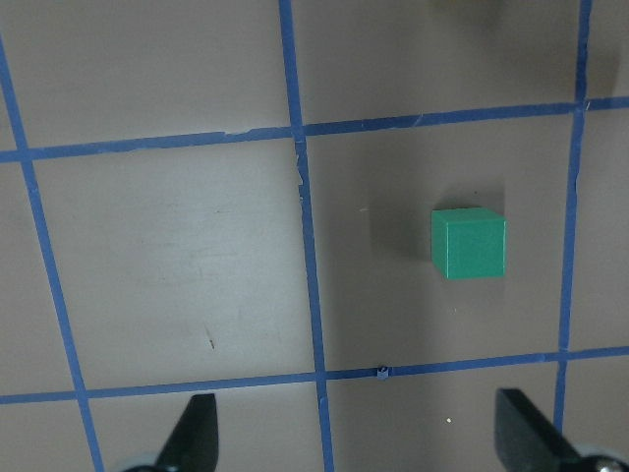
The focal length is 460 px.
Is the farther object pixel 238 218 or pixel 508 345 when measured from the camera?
pixel 508 345

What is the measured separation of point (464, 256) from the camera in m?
0.372

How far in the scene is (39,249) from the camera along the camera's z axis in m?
0.418

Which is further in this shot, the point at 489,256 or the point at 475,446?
the point at 475,446

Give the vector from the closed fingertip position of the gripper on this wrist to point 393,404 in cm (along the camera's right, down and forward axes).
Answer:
(6.5, 11.2, 30.4)

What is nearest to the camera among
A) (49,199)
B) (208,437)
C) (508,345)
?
(208,437)

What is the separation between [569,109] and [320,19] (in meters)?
0.225

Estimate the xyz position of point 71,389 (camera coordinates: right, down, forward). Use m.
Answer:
(-0.247, 0.153, 0.456)

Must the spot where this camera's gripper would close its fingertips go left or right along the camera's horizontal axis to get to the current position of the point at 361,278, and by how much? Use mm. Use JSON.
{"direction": "right", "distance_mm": 29}

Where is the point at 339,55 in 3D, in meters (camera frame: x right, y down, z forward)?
(0.019, -0.151, 0.378)

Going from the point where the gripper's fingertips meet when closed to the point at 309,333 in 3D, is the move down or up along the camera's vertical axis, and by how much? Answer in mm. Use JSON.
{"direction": "down", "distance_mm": 36}

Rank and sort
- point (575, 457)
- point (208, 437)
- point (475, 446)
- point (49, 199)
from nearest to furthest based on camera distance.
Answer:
point (575, 457), point (208, 437), point (49, 199), point (475, 446)

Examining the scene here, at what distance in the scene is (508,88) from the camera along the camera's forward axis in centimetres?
38.5

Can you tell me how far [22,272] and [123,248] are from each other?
3.92 inches

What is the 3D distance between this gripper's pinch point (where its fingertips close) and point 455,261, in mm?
239

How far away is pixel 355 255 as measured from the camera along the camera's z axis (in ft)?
1.387

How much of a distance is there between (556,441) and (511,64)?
0.347 meters

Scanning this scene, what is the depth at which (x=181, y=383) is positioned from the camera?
45.6cm

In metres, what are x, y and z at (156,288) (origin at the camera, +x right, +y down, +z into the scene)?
(-0.151, 0.048, 0.429)

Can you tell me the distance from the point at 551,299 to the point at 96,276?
43.1 centimetres

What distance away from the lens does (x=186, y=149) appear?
396mm

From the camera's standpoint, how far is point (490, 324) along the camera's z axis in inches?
17.40

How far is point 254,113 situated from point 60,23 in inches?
6.71

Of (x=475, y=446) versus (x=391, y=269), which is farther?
(x=475, y=446)

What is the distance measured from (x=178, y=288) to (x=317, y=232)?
0.142m

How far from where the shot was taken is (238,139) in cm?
39.4

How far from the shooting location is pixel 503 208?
41.2 cm
